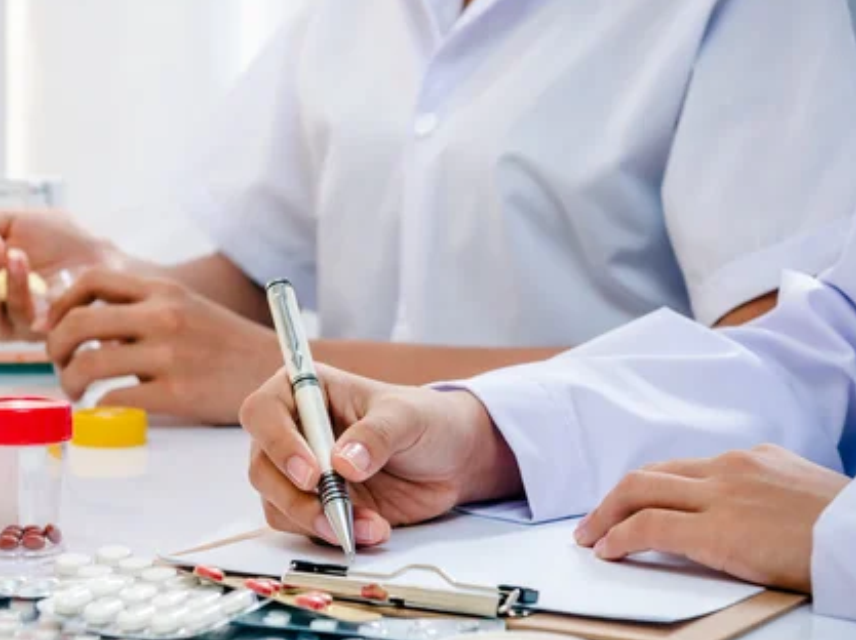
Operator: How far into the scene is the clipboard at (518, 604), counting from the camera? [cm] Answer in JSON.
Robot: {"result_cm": 99.9}
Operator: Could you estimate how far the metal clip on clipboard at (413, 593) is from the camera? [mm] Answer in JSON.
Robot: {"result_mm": 1006}
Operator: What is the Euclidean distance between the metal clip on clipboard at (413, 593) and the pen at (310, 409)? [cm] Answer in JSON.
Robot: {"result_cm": 14.4}
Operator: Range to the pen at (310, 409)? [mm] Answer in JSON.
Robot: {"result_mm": 1120}
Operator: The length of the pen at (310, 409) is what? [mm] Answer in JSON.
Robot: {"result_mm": 142}
